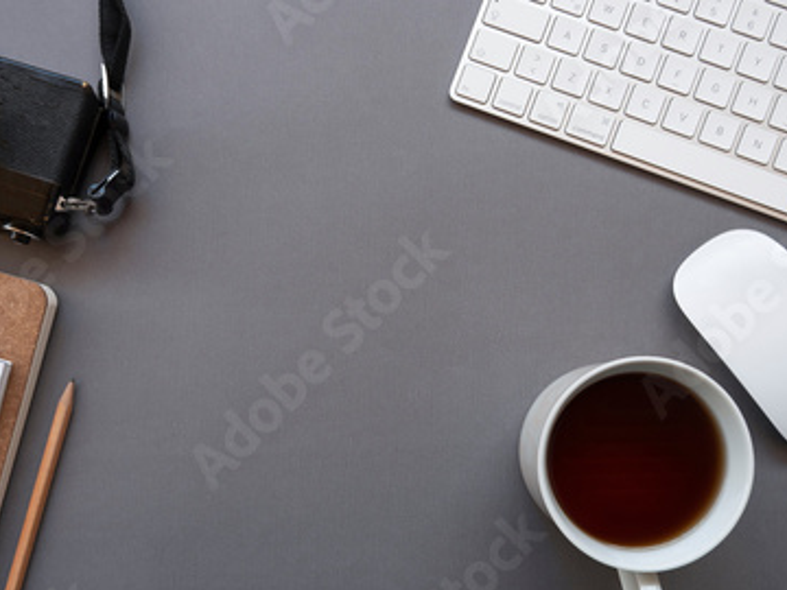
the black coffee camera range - 419 mm
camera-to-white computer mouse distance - 430 mm
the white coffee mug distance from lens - 394 mm
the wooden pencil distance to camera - 438 mm
